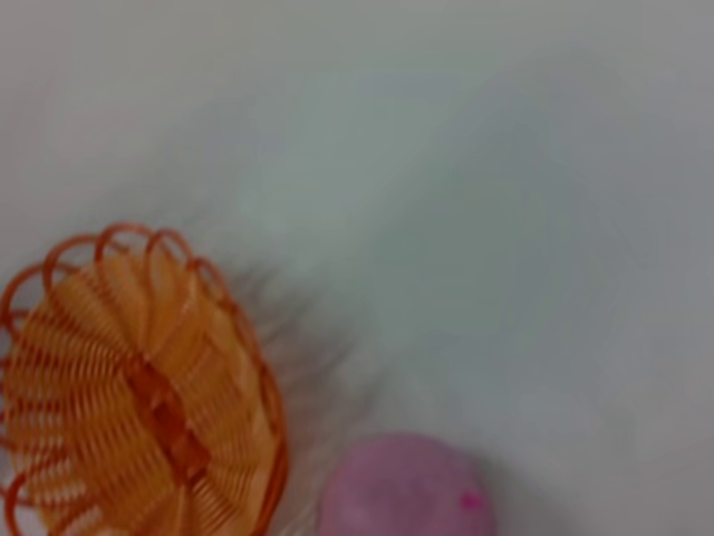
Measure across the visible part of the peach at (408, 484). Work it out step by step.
True size ~ 5.5 cm
Opposite edges: (328, 484), (482, 484)
Size in the image = 482 - 328 = 154 px
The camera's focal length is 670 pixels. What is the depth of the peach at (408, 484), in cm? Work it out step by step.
Distance = focal length * true size / size in the image = 670 * 5.5 / 154 = 23.9 cm
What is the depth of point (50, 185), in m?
0.412
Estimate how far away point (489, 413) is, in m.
0.272
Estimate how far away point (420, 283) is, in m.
0.310
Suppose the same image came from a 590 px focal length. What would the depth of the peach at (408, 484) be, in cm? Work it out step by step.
Distance = focal length * true size / size in the image = 590 * 5.5 / 154 = 21.1 cm
